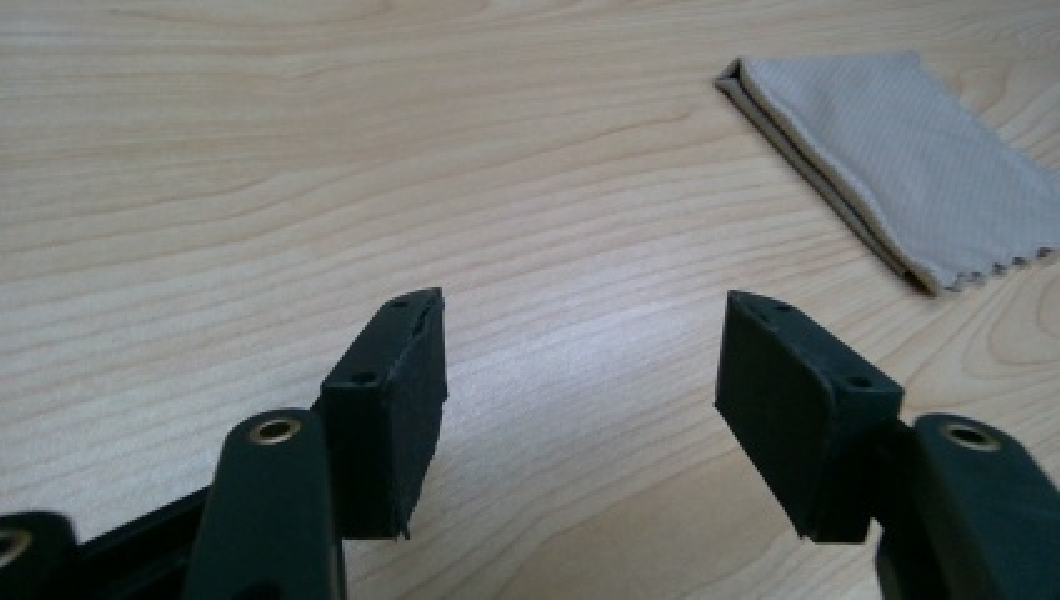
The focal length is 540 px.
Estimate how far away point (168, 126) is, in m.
0.161
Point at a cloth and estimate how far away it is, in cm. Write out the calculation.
Pixel: (908, 156)
Edge pixels: (812, 58), (1019, 265)
Size in the image = √((1019 - 812)² + (265 - 58)²) = 293 px
True size ≈ 13.0 cm
Distance from the camera = focal length × true size / size in the image = 540 × 13.0 / 293 = 24.0 cm
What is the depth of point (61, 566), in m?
0.051
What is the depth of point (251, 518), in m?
0.053
